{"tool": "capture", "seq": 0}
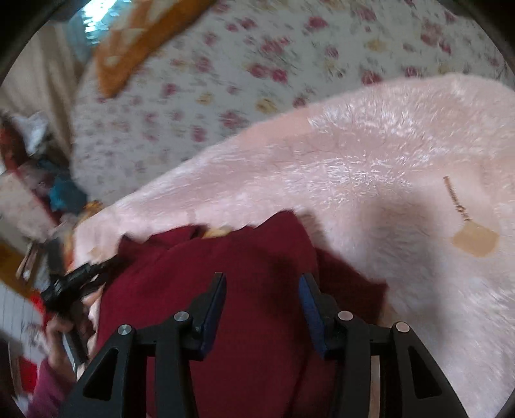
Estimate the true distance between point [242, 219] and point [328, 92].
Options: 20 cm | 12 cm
20 cm
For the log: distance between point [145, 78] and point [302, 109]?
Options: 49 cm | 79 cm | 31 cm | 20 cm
31 cm
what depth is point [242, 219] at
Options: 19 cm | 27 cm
27 cm
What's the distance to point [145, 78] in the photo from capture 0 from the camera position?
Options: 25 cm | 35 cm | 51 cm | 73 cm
25 cm
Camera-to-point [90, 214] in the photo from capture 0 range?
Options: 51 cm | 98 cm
51 cm
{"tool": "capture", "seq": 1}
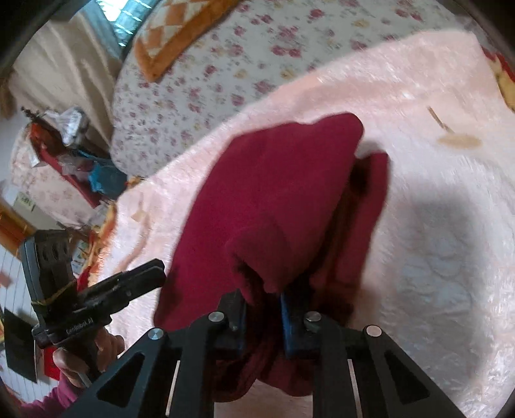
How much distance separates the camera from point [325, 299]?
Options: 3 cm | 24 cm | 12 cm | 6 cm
12 cm
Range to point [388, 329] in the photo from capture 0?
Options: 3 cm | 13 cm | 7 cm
7 cm
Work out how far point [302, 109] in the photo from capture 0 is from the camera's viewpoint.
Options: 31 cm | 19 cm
19 cm
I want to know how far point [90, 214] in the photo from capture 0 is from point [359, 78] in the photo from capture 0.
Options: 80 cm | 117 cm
80 cm
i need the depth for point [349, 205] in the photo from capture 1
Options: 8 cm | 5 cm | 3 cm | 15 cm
15 cm
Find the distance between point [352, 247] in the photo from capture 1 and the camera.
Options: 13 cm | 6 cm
13 cm
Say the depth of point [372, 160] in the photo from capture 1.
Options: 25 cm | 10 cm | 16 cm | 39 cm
16 cm
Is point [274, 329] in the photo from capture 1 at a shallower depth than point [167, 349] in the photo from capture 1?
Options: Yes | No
No
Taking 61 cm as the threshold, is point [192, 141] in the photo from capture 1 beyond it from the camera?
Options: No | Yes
No
